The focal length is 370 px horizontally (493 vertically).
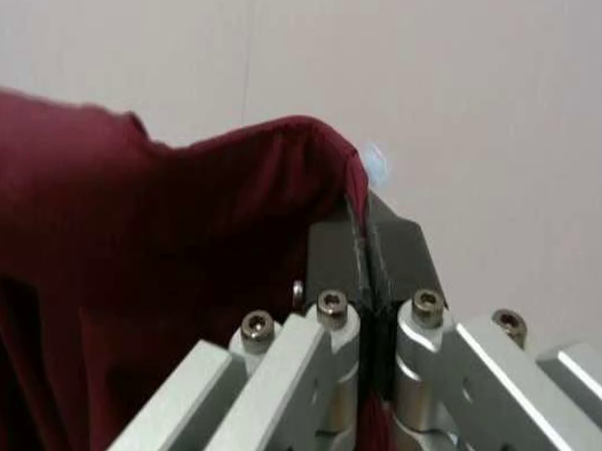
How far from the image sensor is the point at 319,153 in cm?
14.2

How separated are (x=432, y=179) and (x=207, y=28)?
1.003 ft

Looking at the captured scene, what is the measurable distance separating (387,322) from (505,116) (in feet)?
1.098

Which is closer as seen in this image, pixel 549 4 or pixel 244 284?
pixel 244 284

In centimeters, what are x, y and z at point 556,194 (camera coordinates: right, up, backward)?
(25.4, 2.3, -35.2)

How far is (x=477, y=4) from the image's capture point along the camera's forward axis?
0.345 m

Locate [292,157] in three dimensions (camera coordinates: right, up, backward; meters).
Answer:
(-0.003, 0.020, -0.144)

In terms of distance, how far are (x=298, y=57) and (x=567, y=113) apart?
0.280 meters

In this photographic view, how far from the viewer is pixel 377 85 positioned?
1.308ft

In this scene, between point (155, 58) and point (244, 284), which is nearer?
point (244, 284)

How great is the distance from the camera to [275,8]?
425 mm

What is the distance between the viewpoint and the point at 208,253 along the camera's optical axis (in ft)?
0.515

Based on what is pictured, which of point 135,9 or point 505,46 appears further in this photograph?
point 135,9

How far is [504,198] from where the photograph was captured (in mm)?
372

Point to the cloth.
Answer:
(187, 181)

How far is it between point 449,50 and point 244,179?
0.989ft

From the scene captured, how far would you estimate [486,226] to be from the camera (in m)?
0.385

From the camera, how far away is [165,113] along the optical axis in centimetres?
51.9
